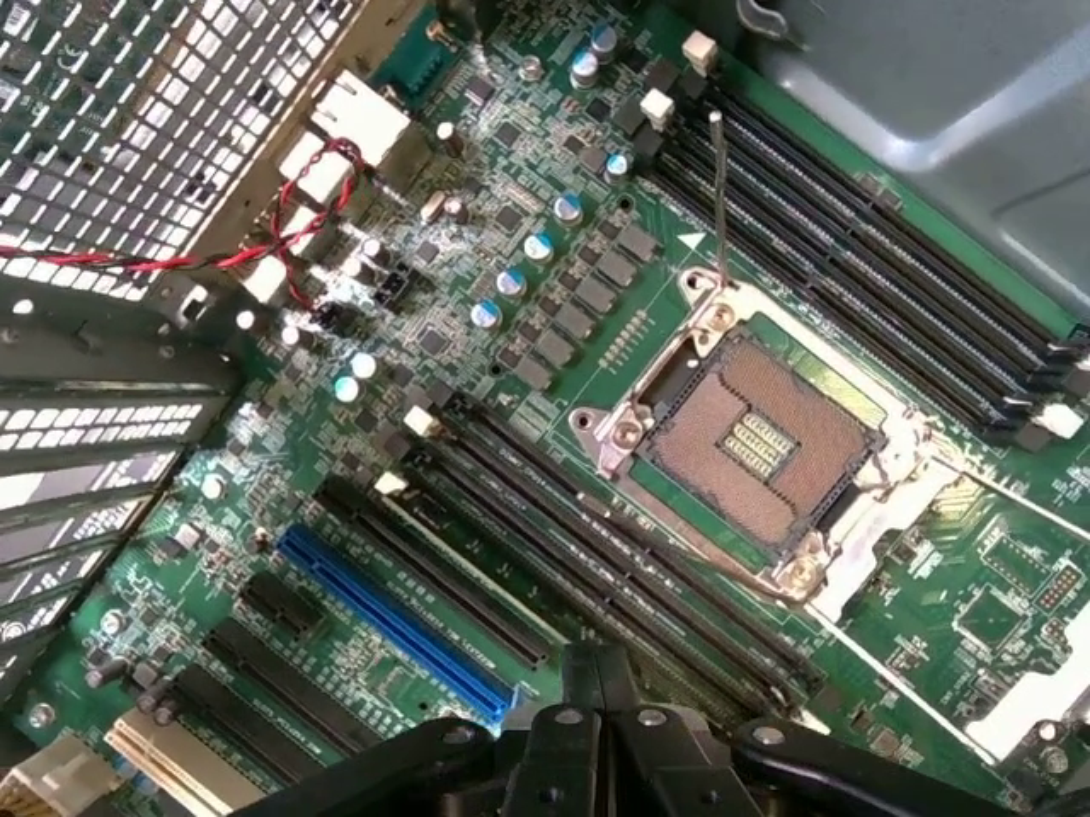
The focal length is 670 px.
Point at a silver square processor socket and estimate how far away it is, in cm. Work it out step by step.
Location: (765, 448)
Edge pixels: (683, 547), (837, 350)
Span in pixels = √((837 - 683)² + (547 - 350)²) = 250 px
True span ≈ 7.9 cm
Depth = focal length · true span / span in pixels = 670 · 7.9 / 250 = 21.2 cm
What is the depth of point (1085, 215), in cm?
16.9
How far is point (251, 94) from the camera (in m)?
0.166
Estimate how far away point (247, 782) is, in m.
0.223
